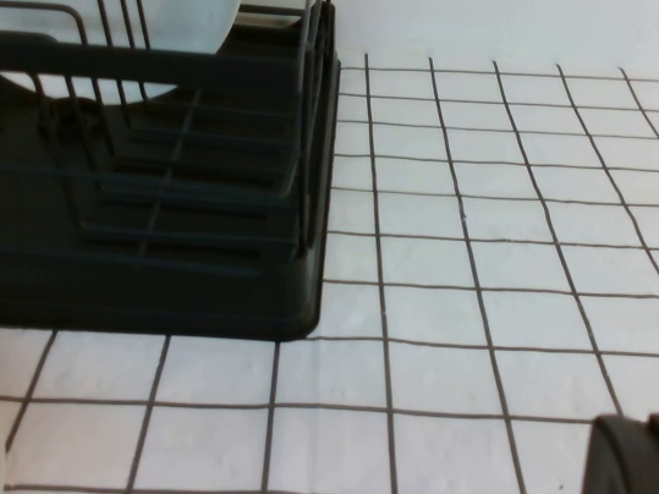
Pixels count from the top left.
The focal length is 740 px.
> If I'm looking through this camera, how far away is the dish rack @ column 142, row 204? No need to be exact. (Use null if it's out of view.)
The distance between the camera and the dish rack @ column 142, row 204 comes out to 398 millimetres.
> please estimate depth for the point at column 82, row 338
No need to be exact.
Looking through the camera, the point at column 82, row 338 is about 355 millimetres away.
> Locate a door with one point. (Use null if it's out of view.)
null
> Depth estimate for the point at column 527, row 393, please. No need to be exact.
The depth at the point at column 527, row 393 is 348 millimetres.
